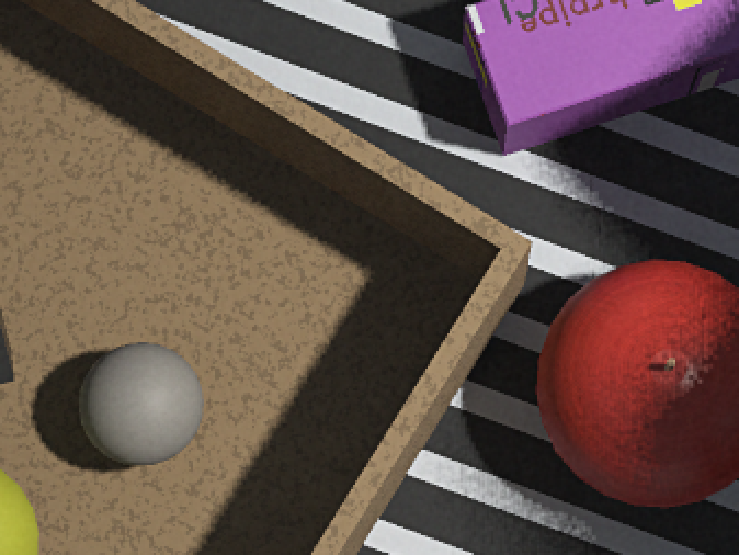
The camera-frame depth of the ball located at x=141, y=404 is 92 cm.
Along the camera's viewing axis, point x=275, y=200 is 97 cm out.
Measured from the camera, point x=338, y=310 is 96 cm away.
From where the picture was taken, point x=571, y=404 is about 90 cm away.
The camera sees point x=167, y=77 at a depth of 95 cm.
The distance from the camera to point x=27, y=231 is 97 cm.
